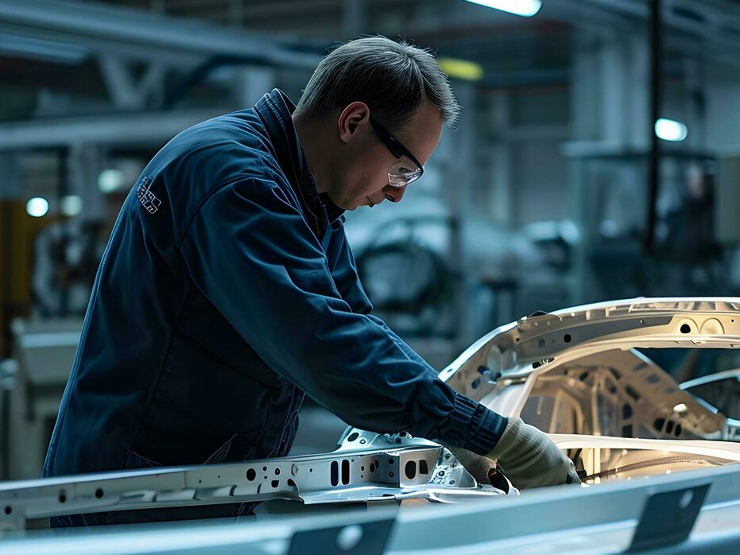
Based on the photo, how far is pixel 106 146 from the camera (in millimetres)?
10319

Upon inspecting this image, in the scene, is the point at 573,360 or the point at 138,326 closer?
the point at 138,326

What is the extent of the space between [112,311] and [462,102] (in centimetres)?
1084

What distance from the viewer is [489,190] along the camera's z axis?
16170 mm

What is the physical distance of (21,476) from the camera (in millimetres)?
6025

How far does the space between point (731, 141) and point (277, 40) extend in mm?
6450

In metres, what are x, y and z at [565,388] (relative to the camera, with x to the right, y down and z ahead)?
(0.54, 0.30, 2.93)

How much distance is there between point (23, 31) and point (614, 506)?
5.52 meters

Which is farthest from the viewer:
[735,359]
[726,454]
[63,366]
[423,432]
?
[735,359]

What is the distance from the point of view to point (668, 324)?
2.52 meters

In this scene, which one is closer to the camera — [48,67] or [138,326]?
[138,326]

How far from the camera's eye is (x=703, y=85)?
11527mm

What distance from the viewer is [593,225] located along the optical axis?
9.13m

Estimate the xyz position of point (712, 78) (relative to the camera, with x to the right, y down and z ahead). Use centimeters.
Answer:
(403, -235, 1261)

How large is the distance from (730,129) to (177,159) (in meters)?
11.7

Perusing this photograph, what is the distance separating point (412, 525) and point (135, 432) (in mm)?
657

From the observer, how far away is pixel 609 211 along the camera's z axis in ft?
30.9

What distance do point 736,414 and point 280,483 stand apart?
2.03 meters

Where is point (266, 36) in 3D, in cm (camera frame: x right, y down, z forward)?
(-78, -184, 835)

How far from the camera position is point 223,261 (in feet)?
5.52

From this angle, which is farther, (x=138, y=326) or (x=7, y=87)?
(x=7, y=87)

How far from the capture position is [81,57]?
32.7ft

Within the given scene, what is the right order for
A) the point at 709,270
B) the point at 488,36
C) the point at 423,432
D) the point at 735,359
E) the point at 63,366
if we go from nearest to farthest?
the point at 423,432 → the point at 63,366 → the point at 735,359 → the point at 709,270 → the point at 488,36
